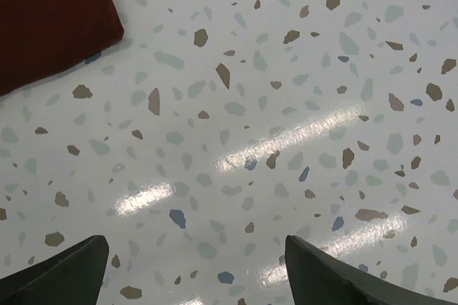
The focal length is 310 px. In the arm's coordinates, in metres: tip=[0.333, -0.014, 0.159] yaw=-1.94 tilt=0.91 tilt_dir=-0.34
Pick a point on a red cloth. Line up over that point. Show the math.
Red cloth: at (13, 43)
Going straight down, the gripper lands at: (207, 226)
Error right in the image ≈ -0.181 m
Error up in the image ≈ 0.170 m
Image right, in the arm's axes = (cos(yaw), sin(yaw)) = (cos(-1.94), sin(-1.94)) = (-0.361, -0.933)
Image up, in the arm's axes = (-sin(yaw), cos(yaw)) = (0.933, -0.361)
Move = error right × image right + error up × image up = -0.181 × (-0.361, -0.933) + 0.170 × (0.933, -0.361) = (0.224, 0.108) m
New position = tip + move = (0.333, -0.014) + (0.224, 0.108) = (0.557, 0.094) m
Length of the move = √(0.224² + 0.108²) = 0.249 m
Lined up before the move (within 0.02 m)? 0.249 ≥ 0.02, so no
